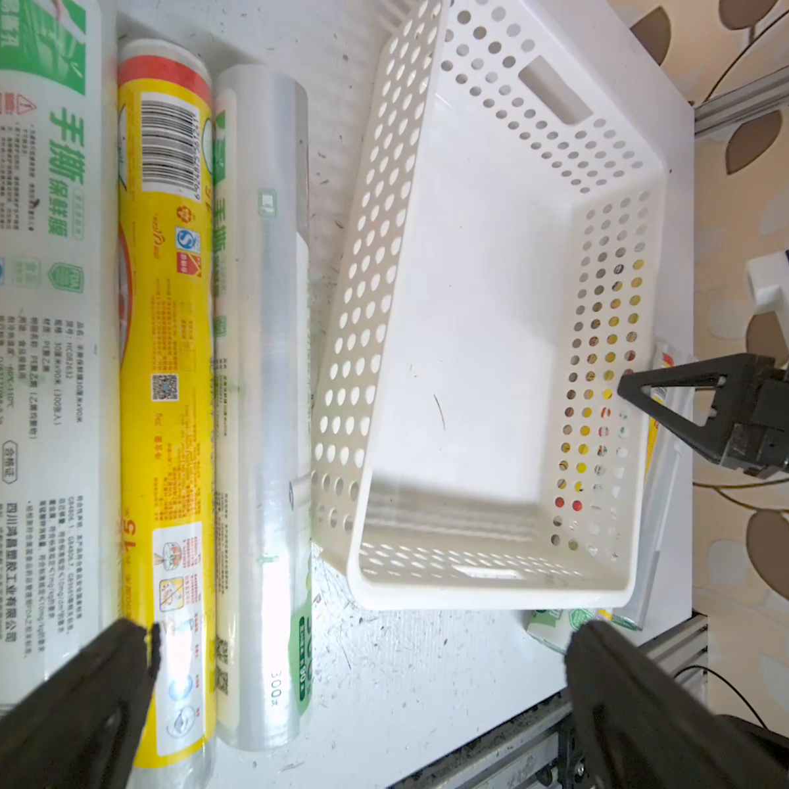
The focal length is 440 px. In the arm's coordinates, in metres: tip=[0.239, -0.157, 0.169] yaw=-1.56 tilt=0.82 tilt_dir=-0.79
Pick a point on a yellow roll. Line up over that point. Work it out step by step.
Yellow roll: at (163, 410)
Spot straight below the gripper: (191, 532)
Offset right in the image ≈ -0.012 m
Offset up in the image ≈ 0.050 m
Image right, in the arm's axes = (cos(yaw), sin(yaw)) = (cos(-1.56), sin(-1.56)) = (0.011, -1.000)
Image up, in the arm's axes = (-sin(yaw), cos(yaw)) = (1.000, 0.011)
Move = offset right * image right + offset up * image up = -0.012 * (0.011, -1.000) + 0.050 * (1.000, 0.011) = (0.050, 0.013) m
New position = tip + move = (0.239, -0.157) + (0.050, 0.013) = (0.289, -0.144) m
Distance to move = sqrt(0.050^2 + 0.013^2) = 0.052 m
Lined up before moving (within 0.02 m)? 0.052 >= 0.02, so no
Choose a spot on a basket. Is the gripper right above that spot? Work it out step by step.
Basket: at (477, 342)
Spot straight below the gripper: (191, 532)
Offset right in the image ≈ 0.233 m
Offset up in the image ≈ 0.105 m
Image right, in the arm's axes = (cos(yaw), sin(yaw)) = (cos(-1.56), sin(-1.56)) = (0.011, -1.000)
Image up, in the arm's axes = (-sin(yaw), cos(yaw)) = (1.000, 0.011)
Move = offset right * image right + offset up * image up = 0.233 * (0.011, -1.000) + 0.105 * (1.000, 0.011) = (0.108, -0.232) m
New position = tip + move = (0.239, -0.157) + (0.108, -0.232) = (0.347, -0.389) m
Distance to move = sqrt(0.108^2 + (-0.232)^2) = 0.256 m
Lined up (within 0.02 m)? 0.256 >= 0.02, so no
